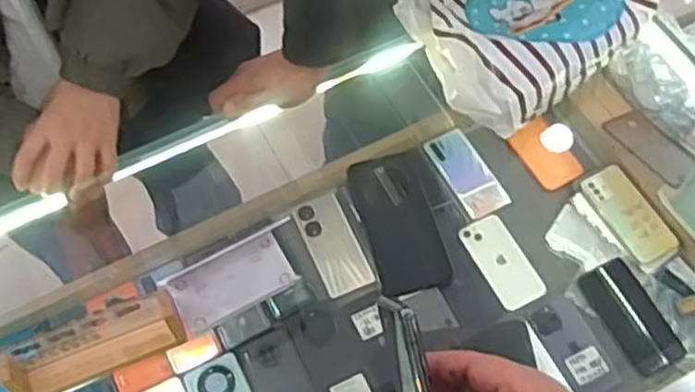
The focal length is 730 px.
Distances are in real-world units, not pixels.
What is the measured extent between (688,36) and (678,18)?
0.036 metres

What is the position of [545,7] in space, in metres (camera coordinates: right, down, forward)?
(0.245, -0.233, 0.908)

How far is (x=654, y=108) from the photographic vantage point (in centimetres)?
123.0

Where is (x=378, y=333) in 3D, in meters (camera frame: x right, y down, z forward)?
(0.046, 0.203, 1.087)

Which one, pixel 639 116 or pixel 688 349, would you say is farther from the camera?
pixel 639 116

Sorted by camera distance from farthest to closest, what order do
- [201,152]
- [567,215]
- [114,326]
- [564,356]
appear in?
[201,152]
[567,215]
[564,356]
[114,326]

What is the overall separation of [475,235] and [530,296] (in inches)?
5.04

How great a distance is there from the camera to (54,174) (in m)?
0.790

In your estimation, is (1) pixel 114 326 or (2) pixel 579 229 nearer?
(1) pixel 114 326

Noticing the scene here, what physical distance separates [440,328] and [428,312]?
1.17 inches

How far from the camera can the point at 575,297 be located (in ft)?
3.608

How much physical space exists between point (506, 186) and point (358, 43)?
1.360 ft

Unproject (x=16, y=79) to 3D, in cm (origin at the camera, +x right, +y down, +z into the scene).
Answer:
(-38.4, -13.4, 85.0)

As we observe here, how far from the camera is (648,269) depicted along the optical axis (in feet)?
3.699

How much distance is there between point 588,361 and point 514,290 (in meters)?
0.145

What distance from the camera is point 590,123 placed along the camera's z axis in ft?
3.999

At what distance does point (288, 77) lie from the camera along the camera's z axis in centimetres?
88.1

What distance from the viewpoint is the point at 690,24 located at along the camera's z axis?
4.209ft

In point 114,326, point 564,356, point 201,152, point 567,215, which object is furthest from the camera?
point 201,152

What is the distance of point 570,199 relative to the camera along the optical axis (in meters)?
1.190

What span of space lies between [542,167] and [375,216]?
492 millimetres

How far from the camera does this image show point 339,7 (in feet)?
2.898

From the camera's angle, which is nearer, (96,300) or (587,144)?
(96,300)
